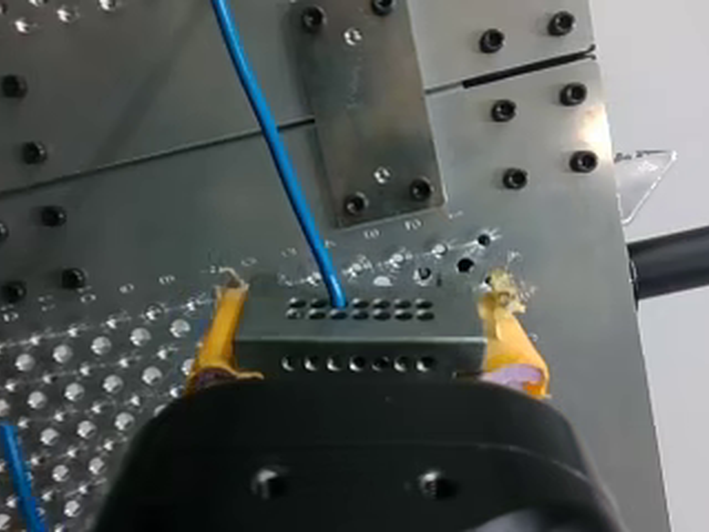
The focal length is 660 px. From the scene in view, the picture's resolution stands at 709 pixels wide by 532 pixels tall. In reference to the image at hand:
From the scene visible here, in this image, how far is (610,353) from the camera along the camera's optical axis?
12.28 inches

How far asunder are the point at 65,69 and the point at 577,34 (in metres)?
0.228

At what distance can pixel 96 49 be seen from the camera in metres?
0.301

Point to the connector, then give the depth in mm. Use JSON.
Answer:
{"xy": [355, 333], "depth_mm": 110}

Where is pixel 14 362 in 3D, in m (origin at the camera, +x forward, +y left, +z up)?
(0.330, 0.169, -0.048)

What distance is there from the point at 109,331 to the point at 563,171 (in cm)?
22.8

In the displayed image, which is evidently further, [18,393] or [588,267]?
[18,393]

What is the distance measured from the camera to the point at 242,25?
0.970ft

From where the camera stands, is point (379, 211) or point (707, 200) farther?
point (707, 200)

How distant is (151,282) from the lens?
319mm

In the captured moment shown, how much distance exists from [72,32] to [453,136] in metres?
0.177

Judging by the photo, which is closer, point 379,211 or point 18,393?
point 379,211

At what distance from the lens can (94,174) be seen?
0.312 m

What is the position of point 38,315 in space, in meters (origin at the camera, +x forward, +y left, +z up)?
(0.325, 0.154, -0.024)

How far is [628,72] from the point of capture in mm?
315

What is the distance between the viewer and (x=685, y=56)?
31.2cm

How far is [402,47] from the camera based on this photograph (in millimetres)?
289

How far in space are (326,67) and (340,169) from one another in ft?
0.146
